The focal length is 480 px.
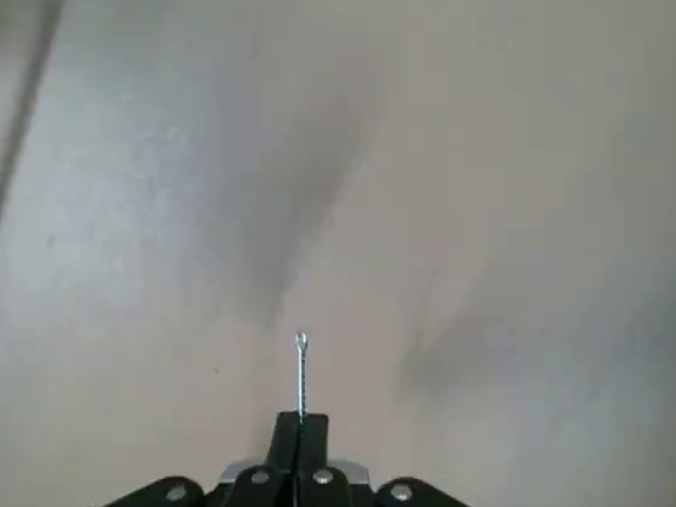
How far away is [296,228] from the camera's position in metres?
0.194

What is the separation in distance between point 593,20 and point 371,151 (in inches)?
3.41

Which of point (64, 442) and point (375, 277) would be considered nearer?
point (375, 277)

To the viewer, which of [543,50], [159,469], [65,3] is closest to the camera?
[543,50]

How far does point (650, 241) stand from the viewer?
0.176 meters

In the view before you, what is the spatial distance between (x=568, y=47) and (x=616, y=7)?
0.059 ft

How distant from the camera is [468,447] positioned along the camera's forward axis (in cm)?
20.4

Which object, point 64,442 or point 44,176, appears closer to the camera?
point 44,176

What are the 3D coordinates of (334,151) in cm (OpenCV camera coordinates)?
(-0.1, -4.0, 18.6)

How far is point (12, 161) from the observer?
0.206 m

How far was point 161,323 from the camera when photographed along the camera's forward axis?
0.213 meters

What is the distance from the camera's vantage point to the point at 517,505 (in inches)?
8.11

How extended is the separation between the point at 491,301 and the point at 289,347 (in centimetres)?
8.7

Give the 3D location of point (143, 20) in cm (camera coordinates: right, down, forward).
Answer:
(-7.6, -9.1, 18.6)

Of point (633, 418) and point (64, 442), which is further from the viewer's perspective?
point (64, 442)

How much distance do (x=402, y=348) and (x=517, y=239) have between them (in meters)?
0.064

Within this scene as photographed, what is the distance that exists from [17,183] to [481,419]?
228 mm

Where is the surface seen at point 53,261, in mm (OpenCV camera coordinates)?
(-130, 4, 214)

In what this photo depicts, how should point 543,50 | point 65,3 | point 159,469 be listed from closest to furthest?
point 543,50 → point 65,3 → point 159,469

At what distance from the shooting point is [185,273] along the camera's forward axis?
8.09 inches

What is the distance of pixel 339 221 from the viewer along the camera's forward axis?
19.1cm

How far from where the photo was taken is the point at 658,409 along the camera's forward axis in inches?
7.42

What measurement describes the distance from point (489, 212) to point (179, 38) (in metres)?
0.137
